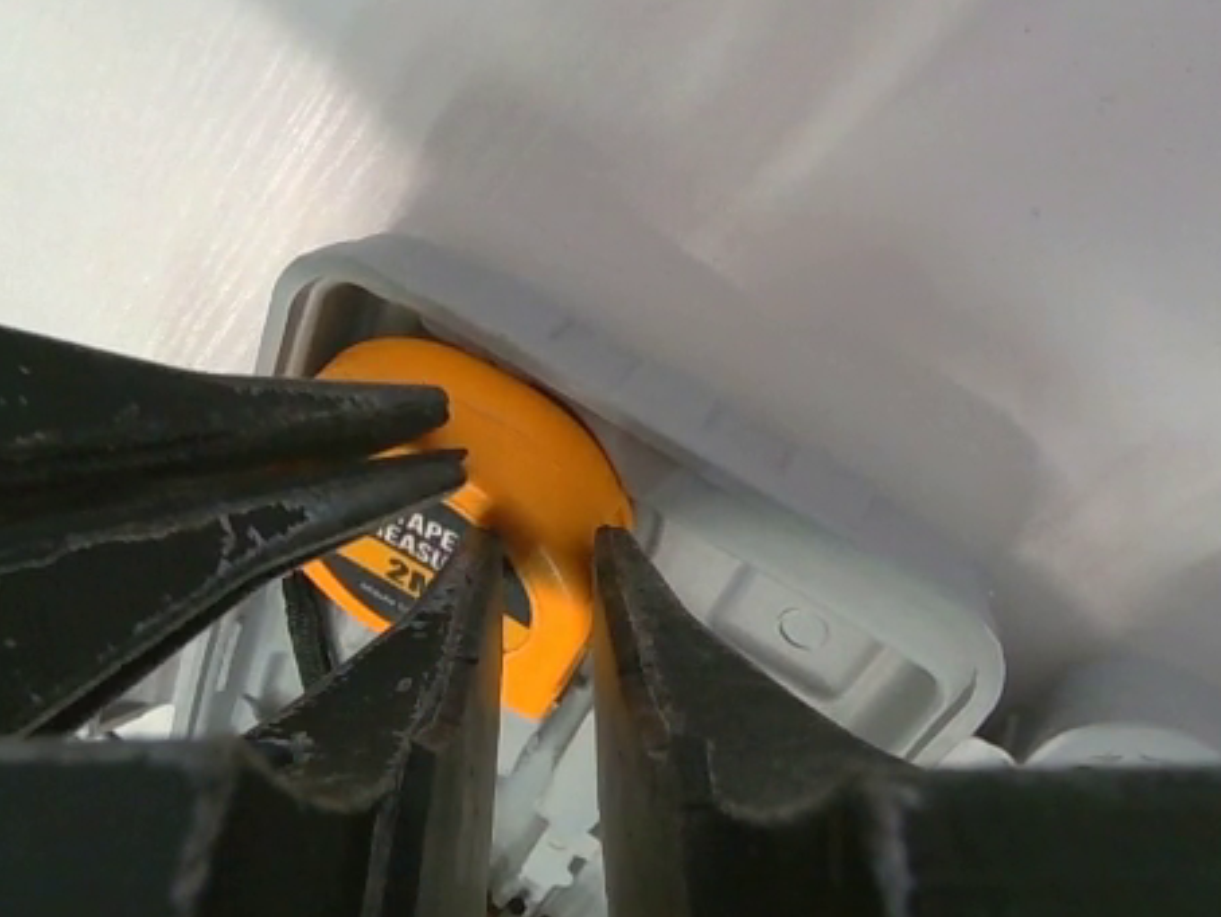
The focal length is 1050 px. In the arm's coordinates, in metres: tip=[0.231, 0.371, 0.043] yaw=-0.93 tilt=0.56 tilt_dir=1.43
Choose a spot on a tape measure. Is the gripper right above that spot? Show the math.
Tape measure: at (541, 482)
Spot straight below the gripper: (546, 545)
Gap right in the picture ≈ -0.002 m
Gap up in the picture ≈ 0.009 m
Picture right, in the arm's axes = (cos(yaw), sin(yaw)) = (cos(-0.93), sin(-0.93)) = (0.598, -0.802)
Picture up, in the arm's axes = (-sin(yaw), cos(yaw)) = (0.802, 0.598)
Move = gap right · picture right + gap up · picture up = -0.002 · (0.598, -0.802) + 0.009 · (0.802, 0.598) = (0.006, 0.007) m
Goal = tip + move = (0.231, 0.371) + (0.006, 0.007) = (0.237, 0.378) m
Length of the move = √(0.006² + 0.007²) = 0.009 m
Lined up (within 0.02 m)? 0.009 < 0.02, so yes
